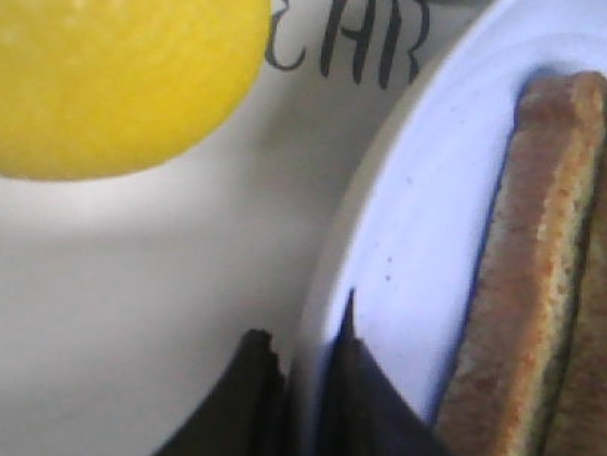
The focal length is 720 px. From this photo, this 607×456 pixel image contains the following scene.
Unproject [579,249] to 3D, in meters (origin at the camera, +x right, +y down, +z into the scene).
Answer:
(0.067, 0.005, 0.177)

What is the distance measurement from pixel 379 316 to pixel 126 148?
75mm

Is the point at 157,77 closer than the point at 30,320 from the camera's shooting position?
Yes

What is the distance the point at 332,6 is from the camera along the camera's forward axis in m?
0.196

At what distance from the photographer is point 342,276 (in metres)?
0.113

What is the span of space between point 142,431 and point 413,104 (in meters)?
0.087

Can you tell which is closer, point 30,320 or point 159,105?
point 159,105

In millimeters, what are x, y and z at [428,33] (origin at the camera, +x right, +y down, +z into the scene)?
(38, -59, 221)

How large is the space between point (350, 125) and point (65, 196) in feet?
0.269

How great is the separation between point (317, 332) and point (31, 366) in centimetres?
6.1

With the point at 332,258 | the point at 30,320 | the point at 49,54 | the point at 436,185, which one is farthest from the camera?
the point at 436,185

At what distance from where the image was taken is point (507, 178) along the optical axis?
0.188 meters

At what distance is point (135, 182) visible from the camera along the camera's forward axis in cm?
15.6

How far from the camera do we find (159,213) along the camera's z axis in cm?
15.9

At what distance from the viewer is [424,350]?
17.4 cm

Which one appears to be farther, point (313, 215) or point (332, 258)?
point (313, 215)

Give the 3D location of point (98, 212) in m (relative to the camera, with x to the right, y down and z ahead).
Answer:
(-0.042, -0.003, 0.150)

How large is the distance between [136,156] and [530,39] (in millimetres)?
113

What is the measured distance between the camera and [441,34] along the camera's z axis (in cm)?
22.5

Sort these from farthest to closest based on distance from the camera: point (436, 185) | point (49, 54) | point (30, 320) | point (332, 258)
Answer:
point (436, 185) → point (30, 320) → point (332, 258) → point (49, 54)

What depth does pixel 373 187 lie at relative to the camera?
11.6 cm

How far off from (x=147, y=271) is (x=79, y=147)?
0.180ft

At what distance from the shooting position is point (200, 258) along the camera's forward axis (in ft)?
0.541
